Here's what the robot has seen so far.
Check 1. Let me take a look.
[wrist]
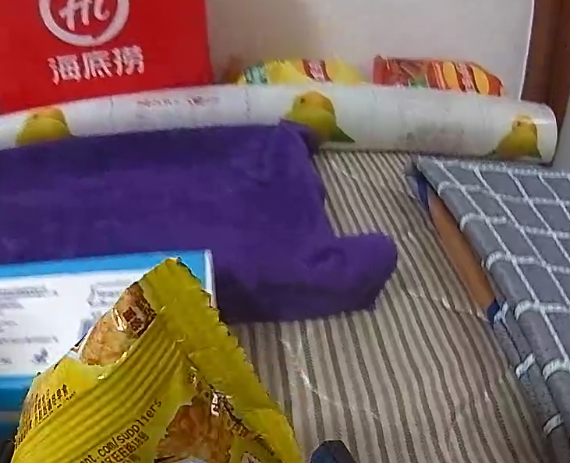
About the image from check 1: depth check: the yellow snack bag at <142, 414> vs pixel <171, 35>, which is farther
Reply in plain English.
The more distant is pixel <171, 35>.

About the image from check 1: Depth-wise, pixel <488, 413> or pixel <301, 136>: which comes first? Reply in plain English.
Pixel <488, 413> is closer.

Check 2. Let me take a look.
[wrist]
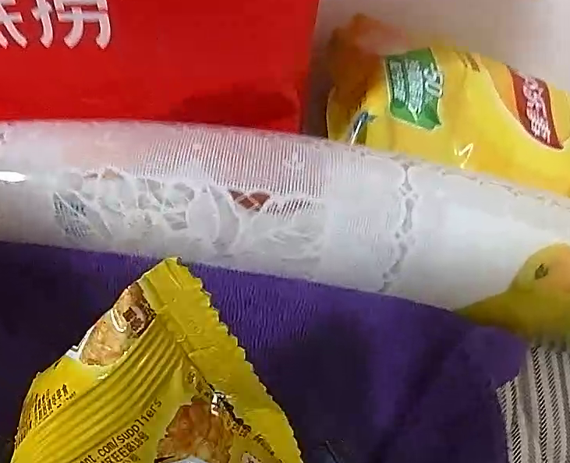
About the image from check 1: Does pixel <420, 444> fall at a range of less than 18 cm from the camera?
no

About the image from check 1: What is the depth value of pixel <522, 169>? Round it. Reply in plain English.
43 cm, roughly.

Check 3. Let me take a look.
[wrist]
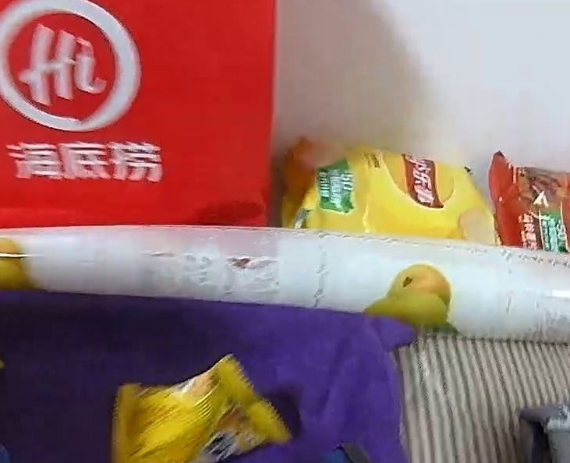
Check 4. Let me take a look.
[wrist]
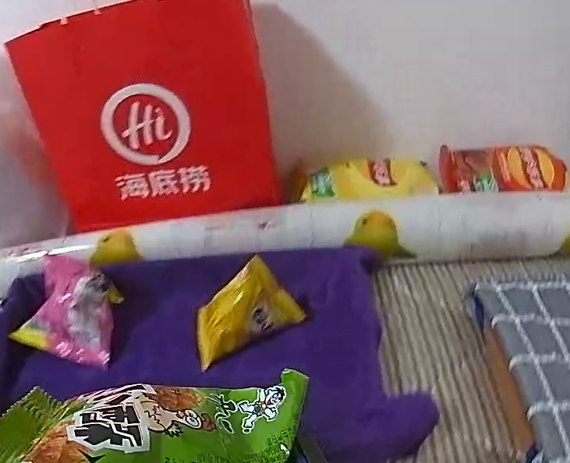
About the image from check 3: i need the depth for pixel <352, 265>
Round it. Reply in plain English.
Estimated at 27 cm.

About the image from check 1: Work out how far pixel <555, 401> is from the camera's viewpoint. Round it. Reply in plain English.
22 cm.

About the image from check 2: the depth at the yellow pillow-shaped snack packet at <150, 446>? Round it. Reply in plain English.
Its depth is about 7 cm.

